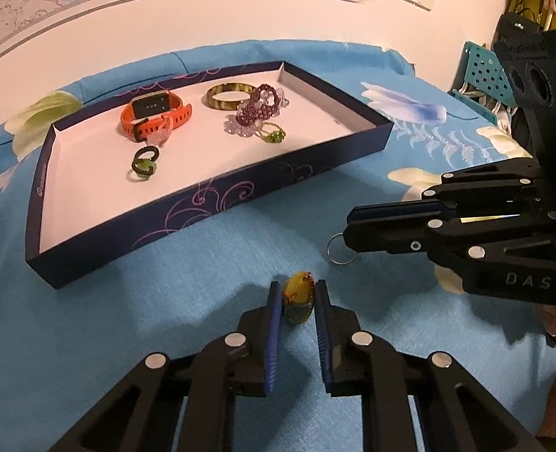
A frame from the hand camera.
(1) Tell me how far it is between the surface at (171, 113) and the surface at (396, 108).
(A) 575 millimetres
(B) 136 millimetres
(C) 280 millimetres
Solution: C
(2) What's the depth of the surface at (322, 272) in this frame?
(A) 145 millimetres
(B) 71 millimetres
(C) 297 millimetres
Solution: A
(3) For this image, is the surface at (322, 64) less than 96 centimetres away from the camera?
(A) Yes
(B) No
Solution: A
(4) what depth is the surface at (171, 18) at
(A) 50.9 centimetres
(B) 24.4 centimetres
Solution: B
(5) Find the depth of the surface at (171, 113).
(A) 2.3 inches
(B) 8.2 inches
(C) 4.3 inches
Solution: B
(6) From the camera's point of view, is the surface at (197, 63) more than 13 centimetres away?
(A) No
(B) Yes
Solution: B
